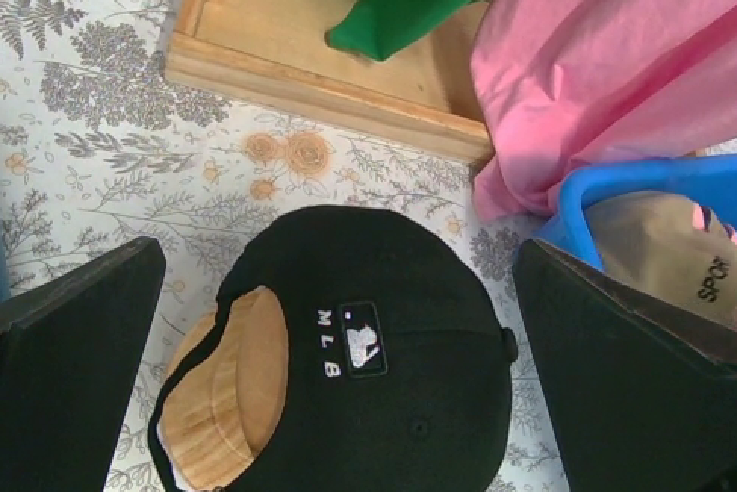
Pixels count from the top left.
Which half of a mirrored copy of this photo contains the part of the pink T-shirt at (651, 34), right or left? left
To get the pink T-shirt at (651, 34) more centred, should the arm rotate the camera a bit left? no
